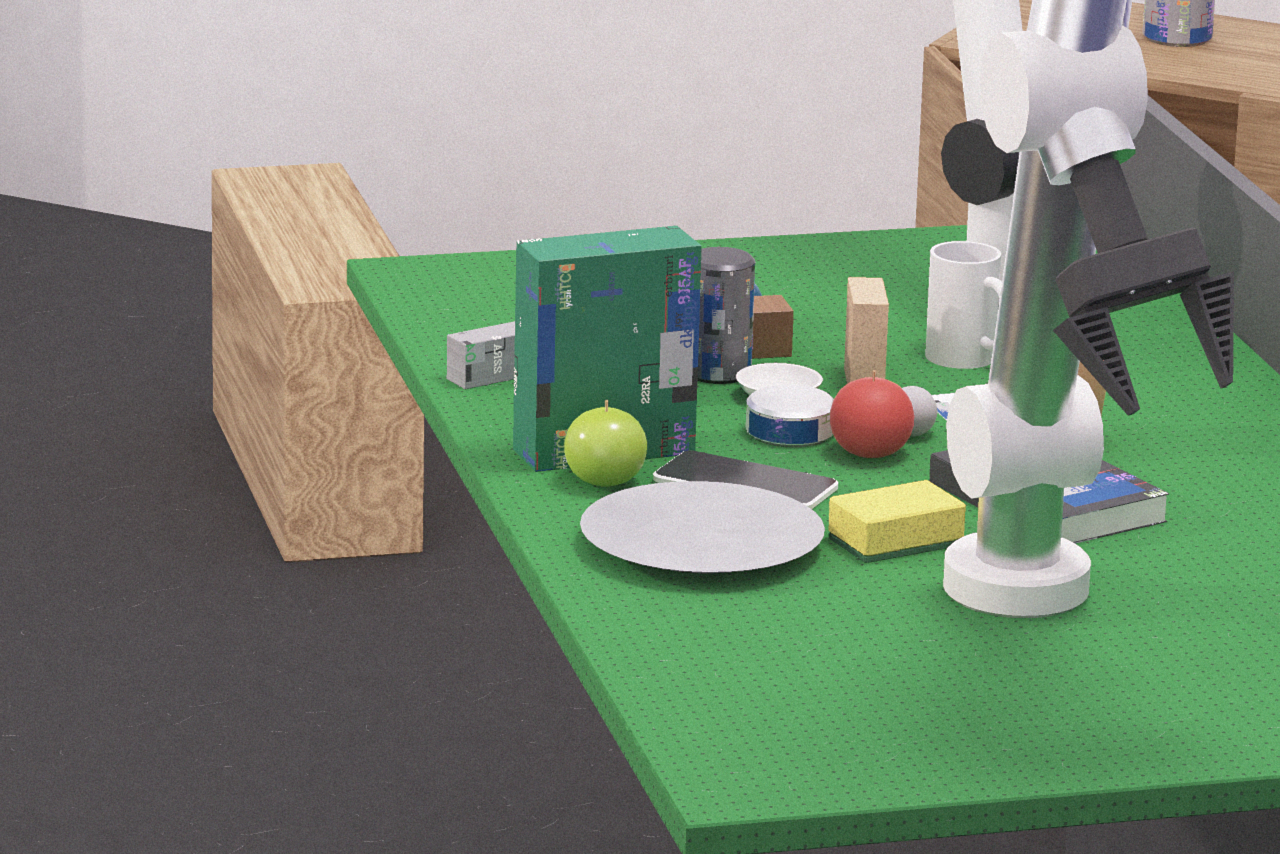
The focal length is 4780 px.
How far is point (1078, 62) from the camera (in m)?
3.846
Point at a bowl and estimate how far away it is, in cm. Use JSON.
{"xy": [776, 376], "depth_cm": 466.4}
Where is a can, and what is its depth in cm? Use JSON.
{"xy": [789, 416], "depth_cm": 449.6}
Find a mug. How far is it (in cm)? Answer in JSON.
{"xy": [962, 304], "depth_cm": 470.5}
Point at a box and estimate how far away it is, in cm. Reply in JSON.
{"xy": [606, 338], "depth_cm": 441.2}
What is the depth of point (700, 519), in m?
4.321
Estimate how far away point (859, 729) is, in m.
3.905
